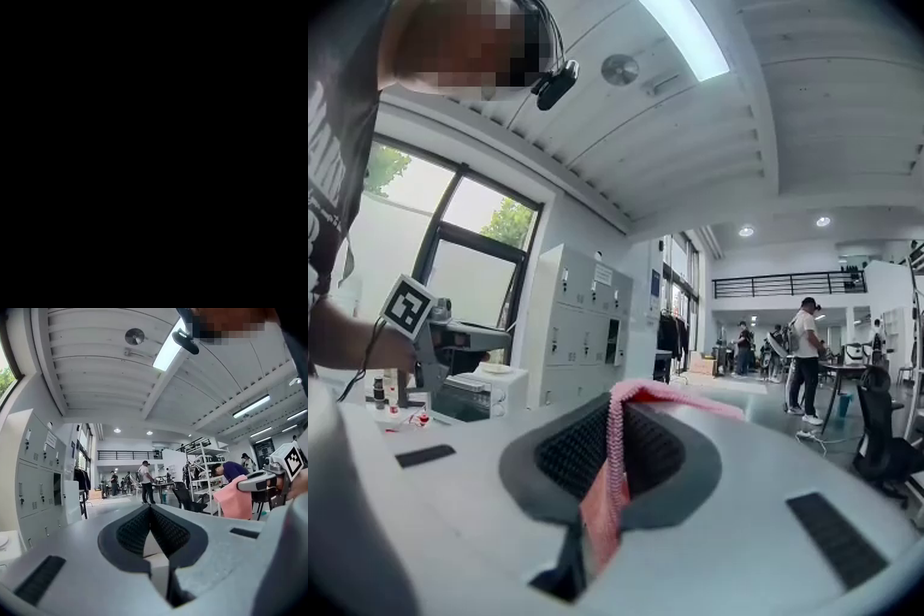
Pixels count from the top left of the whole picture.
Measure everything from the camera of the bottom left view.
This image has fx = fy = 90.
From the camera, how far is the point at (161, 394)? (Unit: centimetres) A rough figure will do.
164cm
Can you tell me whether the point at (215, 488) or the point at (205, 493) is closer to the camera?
the point at (205, 493)
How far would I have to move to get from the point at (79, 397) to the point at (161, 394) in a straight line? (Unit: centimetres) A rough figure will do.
169cm
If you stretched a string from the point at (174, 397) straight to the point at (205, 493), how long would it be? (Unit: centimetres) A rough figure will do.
226cm
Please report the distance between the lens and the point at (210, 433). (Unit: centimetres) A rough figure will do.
353cm
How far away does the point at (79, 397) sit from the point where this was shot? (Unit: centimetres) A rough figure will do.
123cm
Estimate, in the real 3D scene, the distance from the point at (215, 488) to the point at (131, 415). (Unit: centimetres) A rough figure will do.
300cm
